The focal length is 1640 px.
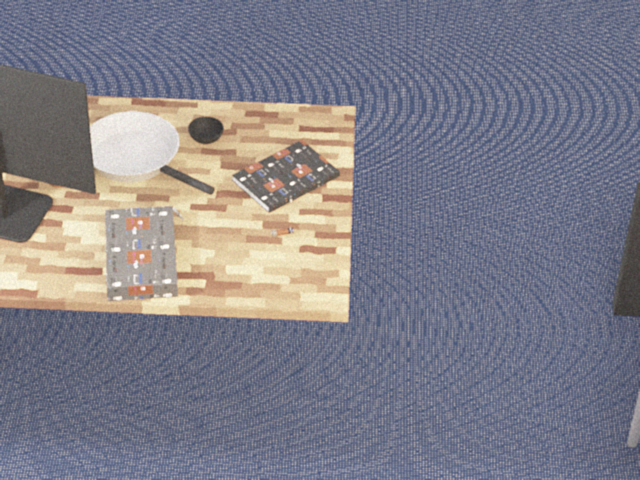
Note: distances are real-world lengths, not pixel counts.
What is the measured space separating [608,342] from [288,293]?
1444 millimetres

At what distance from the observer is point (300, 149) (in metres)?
4.066

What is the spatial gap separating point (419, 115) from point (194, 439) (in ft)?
5.172

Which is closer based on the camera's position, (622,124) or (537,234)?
(537,234)

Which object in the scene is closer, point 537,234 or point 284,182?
point 284,182

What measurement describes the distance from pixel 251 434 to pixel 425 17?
6.699ft

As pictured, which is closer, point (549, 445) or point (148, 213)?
point (148, 213)

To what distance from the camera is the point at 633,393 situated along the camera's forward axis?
4.686 m

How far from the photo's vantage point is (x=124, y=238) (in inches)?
148.92

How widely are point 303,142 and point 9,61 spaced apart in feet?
6.507

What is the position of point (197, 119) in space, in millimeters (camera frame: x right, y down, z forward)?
(-307, -302, 4116)

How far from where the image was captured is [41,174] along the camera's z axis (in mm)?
3765

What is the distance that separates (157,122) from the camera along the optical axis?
410.3 cm

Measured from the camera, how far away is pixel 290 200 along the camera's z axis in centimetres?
394.6

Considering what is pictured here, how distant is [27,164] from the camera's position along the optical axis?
3757 mm

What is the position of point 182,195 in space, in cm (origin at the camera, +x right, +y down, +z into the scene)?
(-33.2, -10.7, 395.9)

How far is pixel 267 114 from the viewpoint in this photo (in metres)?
4.187
